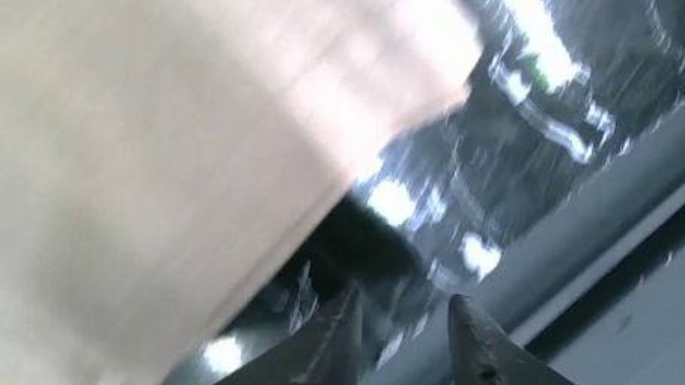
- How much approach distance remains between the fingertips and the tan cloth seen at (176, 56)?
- Looks like 23mm.
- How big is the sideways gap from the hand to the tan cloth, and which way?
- Looks like 46mm to the left.
